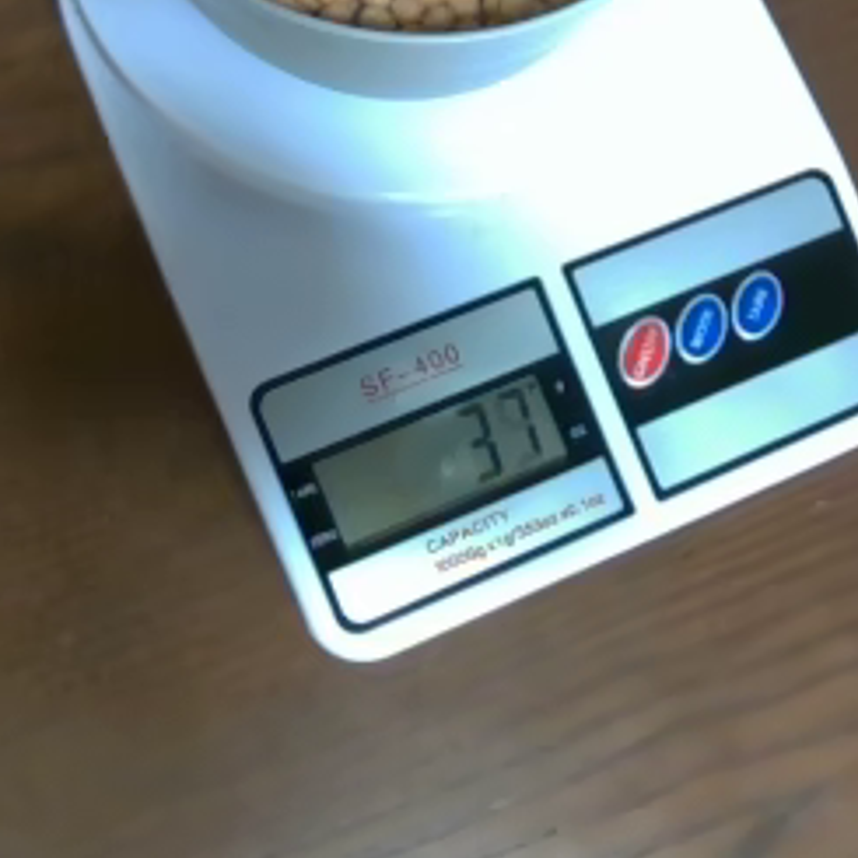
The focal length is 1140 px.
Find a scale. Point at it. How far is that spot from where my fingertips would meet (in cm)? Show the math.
Where the fingertips would meet: pixel (443, 835), depth ≈ 9.5 cm
Scale: pixel (372, 243), depth ≈ 24.2 cm
Forward = object depth - fingertip depth = 24.2 - 9.5 = 14.7 cm
Right of the fingertips ≈ -1.6 cm
Down from the fingertips ≈ -7.4 cm
Distance = sqrt(forward^2 + right^2 + down^2) = sqrt(14.7^2 + (-1.6)^2 + (-7.4)^2) = 16.5 cm
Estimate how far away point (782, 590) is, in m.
0.262
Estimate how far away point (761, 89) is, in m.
0.261
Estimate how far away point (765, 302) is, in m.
0.255
